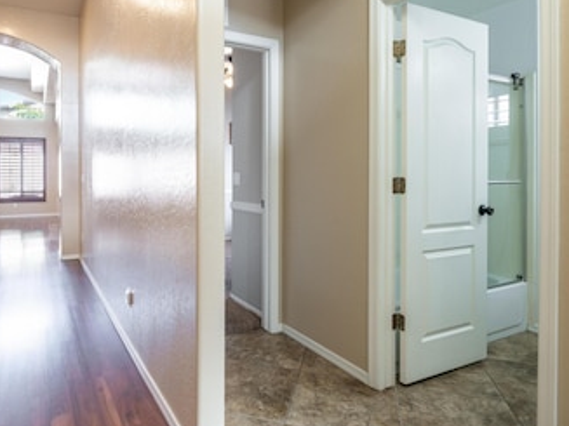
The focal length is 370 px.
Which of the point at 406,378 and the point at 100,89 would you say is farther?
the point at 100,89

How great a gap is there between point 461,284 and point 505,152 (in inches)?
53.1

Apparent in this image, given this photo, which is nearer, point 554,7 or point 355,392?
point 554,7

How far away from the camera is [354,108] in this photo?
224cm

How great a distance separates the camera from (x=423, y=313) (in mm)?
2293

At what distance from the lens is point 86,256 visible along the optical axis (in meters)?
4.11

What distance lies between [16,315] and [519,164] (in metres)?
4.14

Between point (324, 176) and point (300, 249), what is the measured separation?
582 mm

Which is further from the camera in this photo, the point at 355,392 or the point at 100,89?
the point at 100,89

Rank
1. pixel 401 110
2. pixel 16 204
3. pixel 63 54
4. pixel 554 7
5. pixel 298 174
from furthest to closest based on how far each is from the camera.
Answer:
pixel 16 204 → pixel 63 54 → pixel 298 174 → pixel 401 110 → pixel 554 7

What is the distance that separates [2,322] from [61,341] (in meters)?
0.65

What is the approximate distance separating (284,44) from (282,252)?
62.5 inches

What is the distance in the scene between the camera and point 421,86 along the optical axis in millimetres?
2175

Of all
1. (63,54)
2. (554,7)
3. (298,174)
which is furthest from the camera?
(63,54)

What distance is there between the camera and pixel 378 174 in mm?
2127

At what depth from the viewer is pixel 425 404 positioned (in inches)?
83.9

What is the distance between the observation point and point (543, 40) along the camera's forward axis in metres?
1.48

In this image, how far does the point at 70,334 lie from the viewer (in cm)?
250

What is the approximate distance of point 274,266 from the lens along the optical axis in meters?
2.87

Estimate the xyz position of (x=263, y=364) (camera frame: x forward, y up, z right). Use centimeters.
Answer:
(242, -93, -17)

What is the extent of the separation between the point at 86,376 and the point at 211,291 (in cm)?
122

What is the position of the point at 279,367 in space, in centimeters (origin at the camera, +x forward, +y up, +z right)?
(239, -94, -7)

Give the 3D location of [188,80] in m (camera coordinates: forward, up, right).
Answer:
(1.38, 0.53, -0.39)
